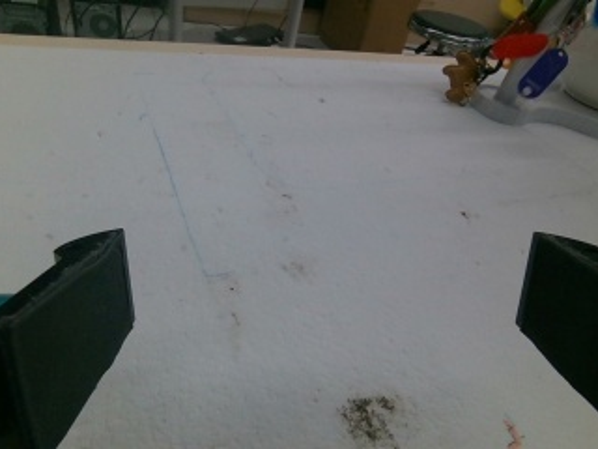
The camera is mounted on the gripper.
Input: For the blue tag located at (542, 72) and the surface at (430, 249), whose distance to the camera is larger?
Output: The blue tag located at (542, 72).
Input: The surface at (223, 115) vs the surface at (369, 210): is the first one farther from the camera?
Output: Yes.
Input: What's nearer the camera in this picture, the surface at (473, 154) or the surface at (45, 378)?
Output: The surface at (45, 378) is nearer the lens.
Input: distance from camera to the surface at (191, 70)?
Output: Close to 339 mm.
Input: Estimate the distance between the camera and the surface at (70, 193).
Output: 203 mm, roughly.
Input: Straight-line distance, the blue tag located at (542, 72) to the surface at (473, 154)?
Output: I'd say 113 mm.
